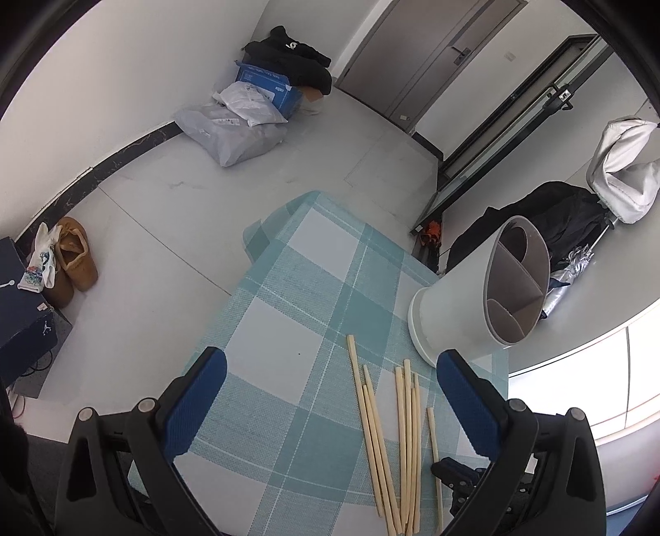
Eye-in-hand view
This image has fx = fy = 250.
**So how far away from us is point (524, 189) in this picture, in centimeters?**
67.4

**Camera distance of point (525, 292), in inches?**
8.8

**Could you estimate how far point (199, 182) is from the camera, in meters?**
0.747

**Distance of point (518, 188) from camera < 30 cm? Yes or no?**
No

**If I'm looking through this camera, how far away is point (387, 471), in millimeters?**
190

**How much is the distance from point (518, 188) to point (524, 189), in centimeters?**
4.4

